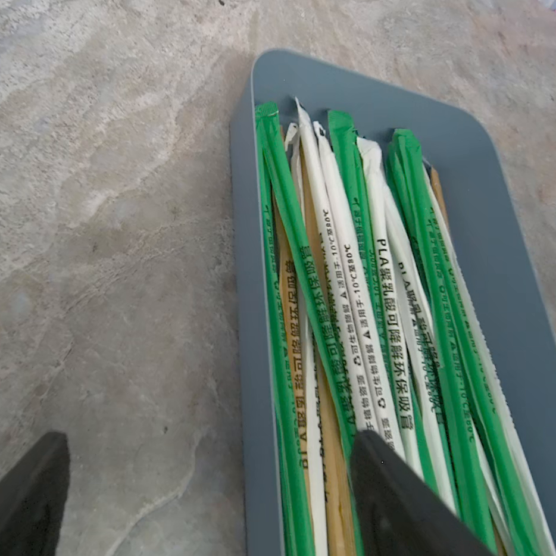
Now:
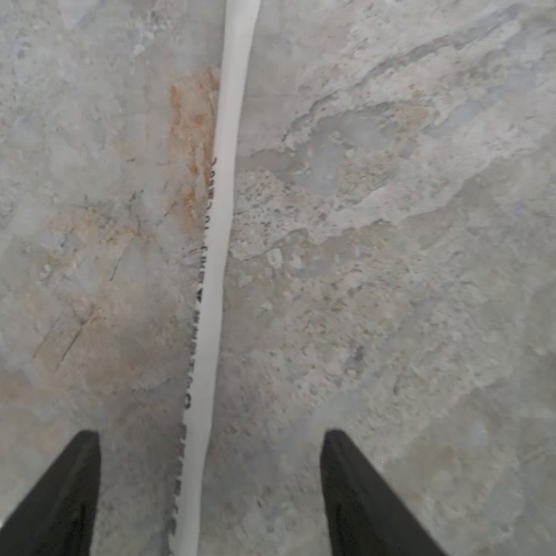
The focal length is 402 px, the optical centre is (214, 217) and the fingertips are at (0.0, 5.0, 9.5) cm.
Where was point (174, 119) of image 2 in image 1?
out of view
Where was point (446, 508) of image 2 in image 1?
out of view
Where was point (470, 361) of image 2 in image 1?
[6, 251]
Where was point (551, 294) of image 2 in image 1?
[78, 181]
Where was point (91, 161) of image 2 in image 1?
out of view
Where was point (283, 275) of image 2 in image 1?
out of view
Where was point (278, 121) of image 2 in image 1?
out of view
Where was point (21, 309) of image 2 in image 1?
out of view
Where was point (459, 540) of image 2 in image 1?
[13, 389]
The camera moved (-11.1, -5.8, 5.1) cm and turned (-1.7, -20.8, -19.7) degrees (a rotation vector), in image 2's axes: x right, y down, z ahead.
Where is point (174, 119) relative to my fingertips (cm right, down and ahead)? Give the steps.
In image 1: out of view, so can't triangulate
Depth ~ 14.2 cm
Right of the camera ~ -1.4 cm
Down from the camera ~ -3.2 cm
Offset = (right, down, depth) - fingertips = (-1.4, -3.2, 14.2) - (0.0, 5.0, 9.5) = (-1.4, -8.2, 4.7) cm
Would the fingertips close on that exact spot? no
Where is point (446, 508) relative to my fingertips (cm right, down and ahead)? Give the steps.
In image 1: out of view, so can't triangulate
Depth ~ 12.8 cm
Right of the camera ~ 7.4 cm
Down from the camera ~ 8.7 cm
Offset = (right, down, depth) - fingertips = (7.4, 8.7, 12.8) - (0.0, 5.0, 9.5) = (7.4, 3.7, 3.3) cm
Would the fingertips close on that exact spot? no
